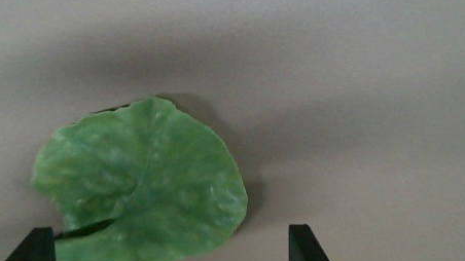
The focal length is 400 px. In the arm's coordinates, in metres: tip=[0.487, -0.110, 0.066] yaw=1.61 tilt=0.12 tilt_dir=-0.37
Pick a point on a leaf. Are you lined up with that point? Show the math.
Leaf: at (142, 170)
Where the gripper would land: (184, 166)
Offset right in the image: about -0.025 m
Offset up in the image: about -0.004 m
Image right, in the arm's axes = (cos(yaw), sin(yaw)) = (cos(1.61), sin(1.61)) = (-0.039, 0.999)
Image up, in the arm's axes = (-sin(yaw), cos(yaw)) = (-0.999, -0.039)
Move = offset right * image right + offset up * image up = -0.025 * (-0.039, 0.999) + (-0.004) * (-0.999, -0.039) = (0.005, -0.025) m
Target = tip + move = (0.487, -0.110) + (0.005, -0.025) = (0.492, -0.135) m
Distance to move = sqrt(0.005^2 + (-0.025)^2) = 0.025 m
Lined up (within 0.02 m)? 0.025 >= 0.02, so no
